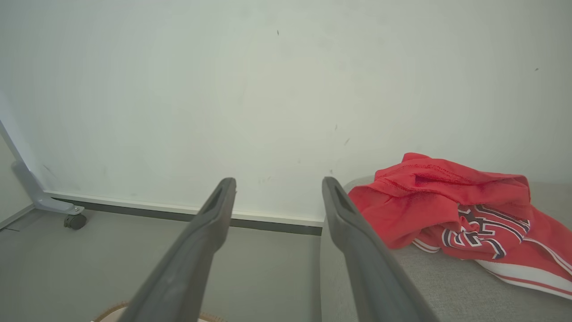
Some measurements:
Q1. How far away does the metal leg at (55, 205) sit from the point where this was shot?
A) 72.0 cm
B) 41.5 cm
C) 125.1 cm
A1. A)

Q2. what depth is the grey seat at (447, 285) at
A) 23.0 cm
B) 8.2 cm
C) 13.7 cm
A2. A)

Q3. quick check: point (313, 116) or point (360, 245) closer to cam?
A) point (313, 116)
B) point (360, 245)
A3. B)

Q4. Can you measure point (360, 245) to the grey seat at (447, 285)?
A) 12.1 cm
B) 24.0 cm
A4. B)

